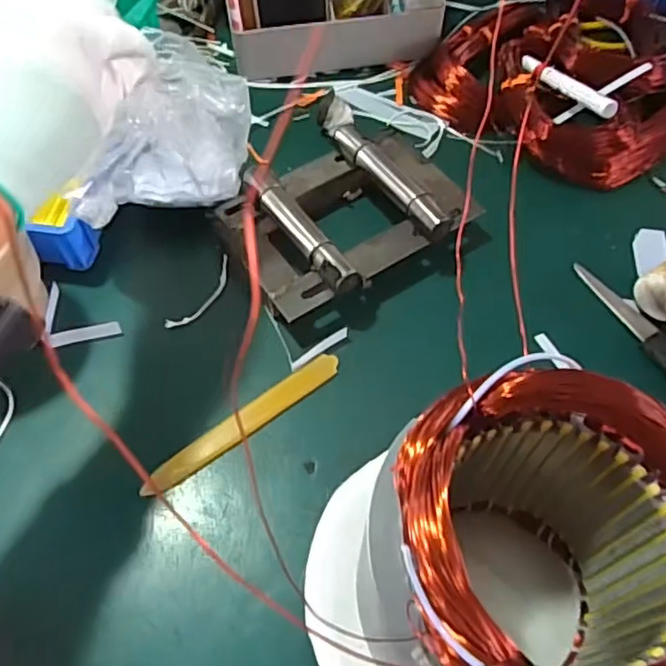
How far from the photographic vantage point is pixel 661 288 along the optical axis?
47.5 centimetres

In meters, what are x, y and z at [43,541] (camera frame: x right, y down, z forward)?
(-0.192, 0.138, 0.409)

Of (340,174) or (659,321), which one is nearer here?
(659,321)

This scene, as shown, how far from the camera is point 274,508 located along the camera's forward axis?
0.422 meters

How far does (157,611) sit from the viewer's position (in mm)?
385

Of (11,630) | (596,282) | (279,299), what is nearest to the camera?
(11,630)

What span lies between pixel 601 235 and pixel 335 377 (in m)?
0.279

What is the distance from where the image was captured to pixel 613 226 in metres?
0.566

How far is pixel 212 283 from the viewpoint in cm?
51.8

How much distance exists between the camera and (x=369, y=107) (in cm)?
63.5

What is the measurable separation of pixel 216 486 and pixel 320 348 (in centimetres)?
12.8

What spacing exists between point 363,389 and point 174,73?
0.255m

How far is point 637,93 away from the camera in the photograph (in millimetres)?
635

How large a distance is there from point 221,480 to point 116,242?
0.250 meters

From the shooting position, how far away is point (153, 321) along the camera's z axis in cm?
49.6

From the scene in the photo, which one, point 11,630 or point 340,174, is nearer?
point 11,630

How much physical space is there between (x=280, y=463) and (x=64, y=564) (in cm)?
15.3

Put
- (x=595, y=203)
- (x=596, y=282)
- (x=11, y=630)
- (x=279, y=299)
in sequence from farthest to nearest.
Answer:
1. (x=595, y=203)
2. (x=596, y=282)
3. (x=279, y=299)
4. (x=11, y=630)

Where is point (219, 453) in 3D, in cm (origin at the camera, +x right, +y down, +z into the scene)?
(-8.1, 8.6, 44.2)

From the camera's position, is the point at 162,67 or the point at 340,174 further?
the point at 340,174

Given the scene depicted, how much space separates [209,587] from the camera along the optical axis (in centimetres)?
39.1

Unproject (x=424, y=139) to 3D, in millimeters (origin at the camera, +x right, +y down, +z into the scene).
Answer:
(91, -192, 612)

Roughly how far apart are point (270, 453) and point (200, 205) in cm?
22.1
